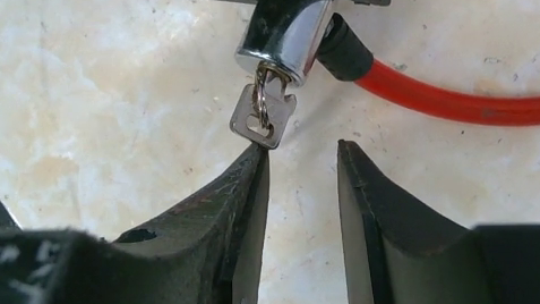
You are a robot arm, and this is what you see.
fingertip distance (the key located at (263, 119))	0.9 in.
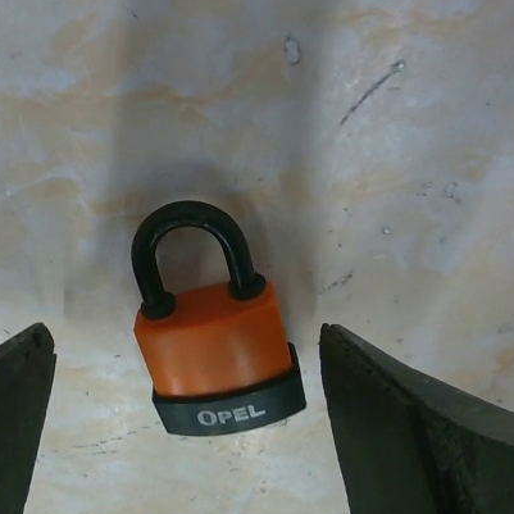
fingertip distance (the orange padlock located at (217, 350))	0.5 in.
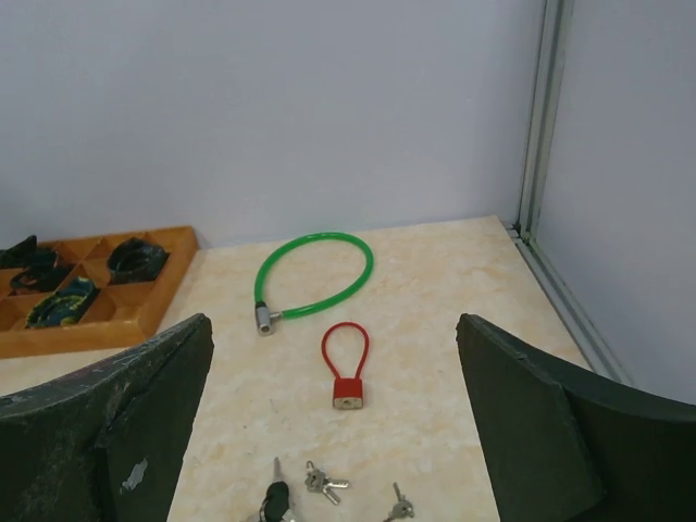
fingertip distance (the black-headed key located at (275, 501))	12.7 in.
